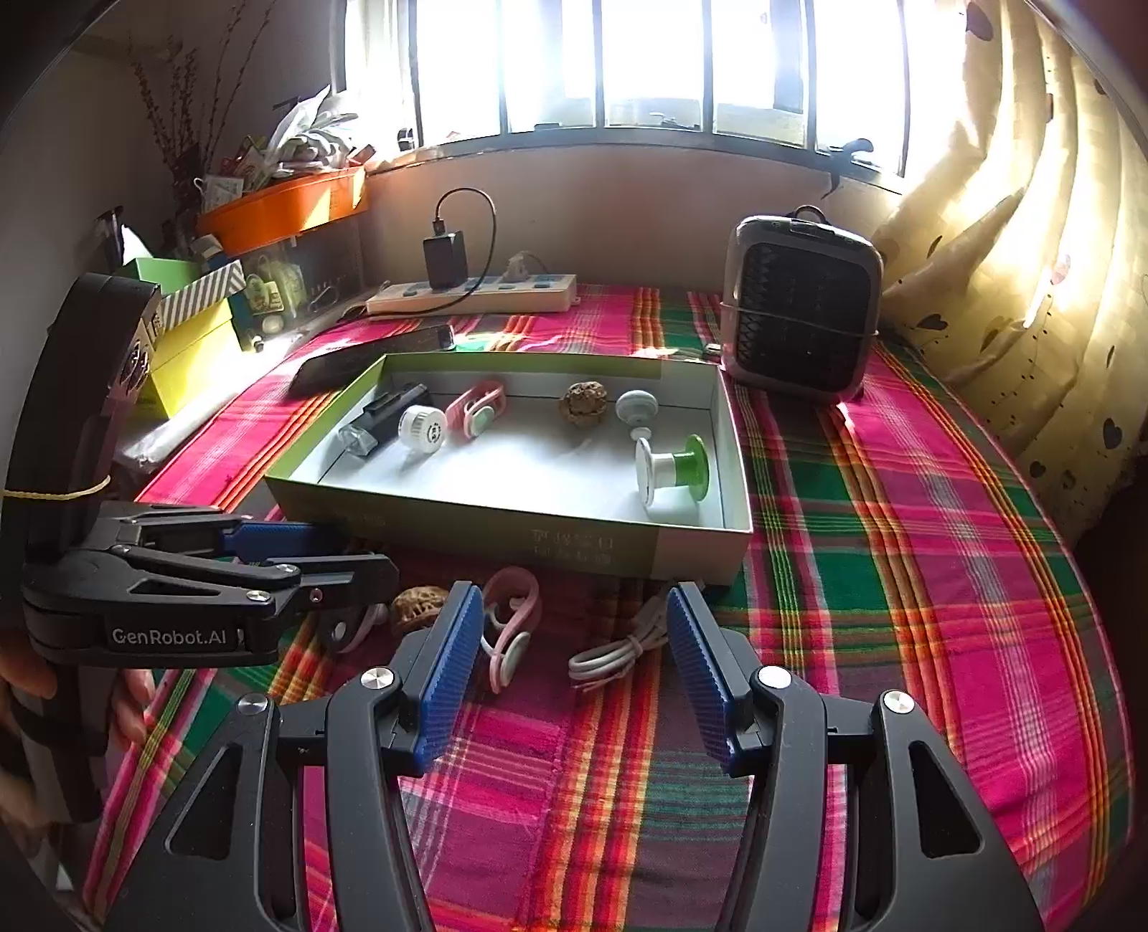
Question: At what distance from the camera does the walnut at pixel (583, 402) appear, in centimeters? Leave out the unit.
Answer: 25.6

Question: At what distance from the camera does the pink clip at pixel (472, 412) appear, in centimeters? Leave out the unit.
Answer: 26.6

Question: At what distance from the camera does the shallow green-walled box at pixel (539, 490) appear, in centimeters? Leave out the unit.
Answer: 23.5

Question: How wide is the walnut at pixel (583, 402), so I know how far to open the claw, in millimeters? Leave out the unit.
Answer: 28

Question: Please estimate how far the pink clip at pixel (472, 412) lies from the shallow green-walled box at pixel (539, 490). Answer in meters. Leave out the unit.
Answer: 0.071

